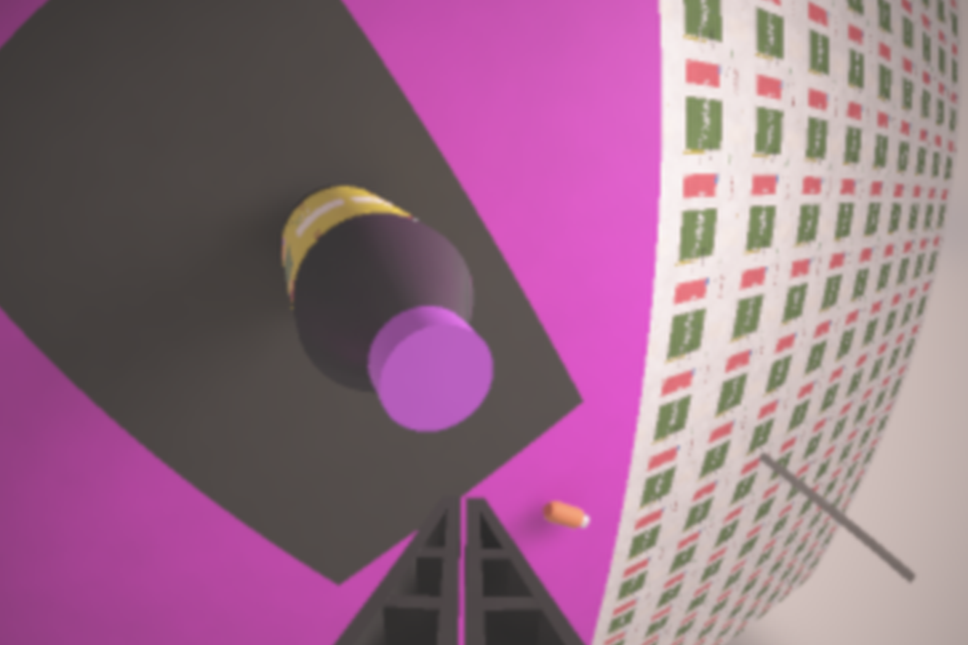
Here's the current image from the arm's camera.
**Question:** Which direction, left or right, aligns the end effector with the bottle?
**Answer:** Left

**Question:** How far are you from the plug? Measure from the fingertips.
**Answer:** 33.1 cm

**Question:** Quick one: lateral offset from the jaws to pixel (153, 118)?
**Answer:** 15.7 cm to the left

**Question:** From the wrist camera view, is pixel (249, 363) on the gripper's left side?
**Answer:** Yes

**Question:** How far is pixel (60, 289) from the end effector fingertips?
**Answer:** 25.5 cm

